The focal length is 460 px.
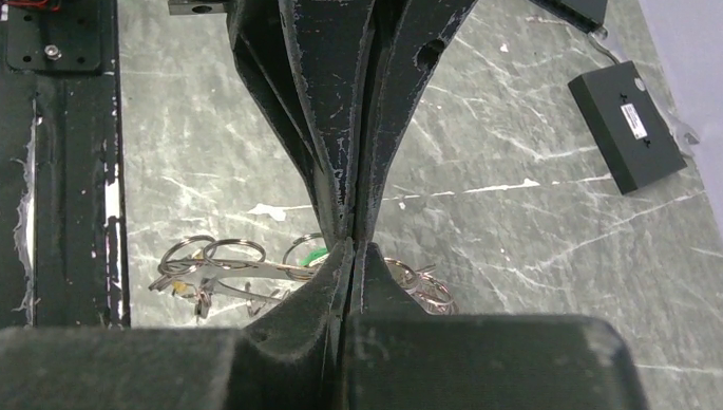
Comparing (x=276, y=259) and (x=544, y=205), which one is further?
(x=544, y=205)

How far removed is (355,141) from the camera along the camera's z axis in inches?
5.01

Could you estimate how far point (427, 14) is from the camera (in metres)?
0.101

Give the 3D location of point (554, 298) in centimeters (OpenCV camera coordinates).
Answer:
(21.1, 10.2, 49.4)

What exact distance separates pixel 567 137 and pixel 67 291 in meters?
0.546

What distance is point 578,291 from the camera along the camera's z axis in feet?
1.659

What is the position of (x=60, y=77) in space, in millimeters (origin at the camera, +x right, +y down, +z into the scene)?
(-266, -113, 408)

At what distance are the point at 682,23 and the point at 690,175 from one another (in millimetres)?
216

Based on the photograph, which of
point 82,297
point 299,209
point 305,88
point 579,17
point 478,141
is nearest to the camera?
point 305,88

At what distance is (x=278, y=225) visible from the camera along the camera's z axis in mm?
431

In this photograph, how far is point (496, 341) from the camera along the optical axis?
33 millimetres

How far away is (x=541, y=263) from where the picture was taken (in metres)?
0.501

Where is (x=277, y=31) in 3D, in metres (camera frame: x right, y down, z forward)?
(-0.025, -0.051, 0.133)

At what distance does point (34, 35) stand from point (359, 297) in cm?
45.2

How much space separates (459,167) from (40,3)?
42.6 centimetres

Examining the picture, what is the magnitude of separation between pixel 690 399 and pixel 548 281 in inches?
8.72

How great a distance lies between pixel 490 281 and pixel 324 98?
1.334ft

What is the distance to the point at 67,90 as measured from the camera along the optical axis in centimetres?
40.7

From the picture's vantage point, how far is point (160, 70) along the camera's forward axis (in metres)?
0.438

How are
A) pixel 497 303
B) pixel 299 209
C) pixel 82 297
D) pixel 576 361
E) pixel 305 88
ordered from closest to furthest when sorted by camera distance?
pixel 576 361 → pixel 305 88 → pixel 82 297 → pixel 299 209 → pixel 497 303

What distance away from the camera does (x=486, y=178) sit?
1.670 feet

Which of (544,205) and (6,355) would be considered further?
(544,205)

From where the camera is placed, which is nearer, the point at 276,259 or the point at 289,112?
the point at 289,112
